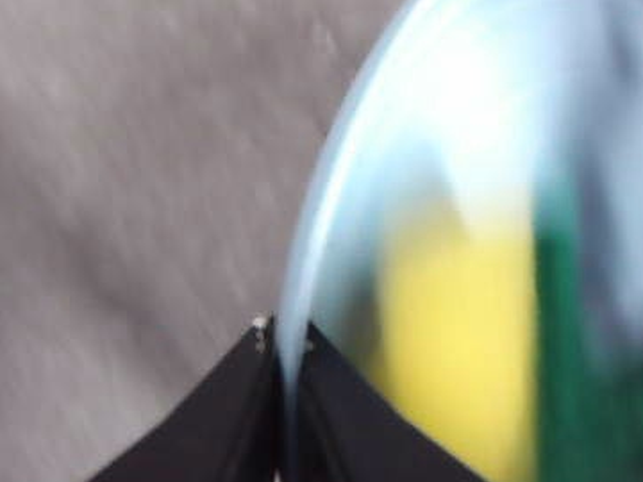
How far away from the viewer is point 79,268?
326mm

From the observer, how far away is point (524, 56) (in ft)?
0.56

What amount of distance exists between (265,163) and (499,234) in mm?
210

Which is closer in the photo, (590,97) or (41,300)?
(590,97)

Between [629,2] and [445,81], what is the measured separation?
5.6 cm

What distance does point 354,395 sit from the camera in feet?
0.34

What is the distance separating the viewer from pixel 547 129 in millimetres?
181

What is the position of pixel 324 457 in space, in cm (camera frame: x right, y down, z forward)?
(0.0, 2.4, 9.4)

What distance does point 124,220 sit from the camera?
33.9cm

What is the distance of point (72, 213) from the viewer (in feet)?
1.09

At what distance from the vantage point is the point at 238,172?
366 millimetres

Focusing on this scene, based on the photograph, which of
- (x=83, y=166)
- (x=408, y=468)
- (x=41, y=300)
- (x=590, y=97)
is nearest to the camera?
(x=408, y=468)

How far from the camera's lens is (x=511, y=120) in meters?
0.17

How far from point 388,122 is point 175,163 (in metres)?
0.22

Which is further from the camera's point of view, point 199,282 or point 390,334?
point 199,282

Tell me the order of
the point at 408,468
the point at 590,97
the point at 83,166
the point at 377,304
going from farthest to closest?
the point at 83,166, the point at 590,97, the point at 377,304, the point at 408,468

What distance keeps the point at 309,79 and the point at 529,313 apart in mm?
241

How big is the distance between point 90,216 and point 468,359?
21.1 centimetres

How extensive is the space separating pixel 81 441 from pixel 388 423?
9.37 inches

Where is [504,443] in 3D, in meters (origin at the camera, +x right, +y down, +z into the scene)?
(0.037, 0.041, 0.170)

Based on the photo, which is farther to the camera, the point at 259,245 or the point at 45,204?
the point at 259,245

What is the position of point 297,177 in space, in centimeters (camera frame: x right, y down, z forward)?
(-1.1, -3.0, 37.5)

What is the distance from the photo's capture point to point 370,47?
413 millimetres
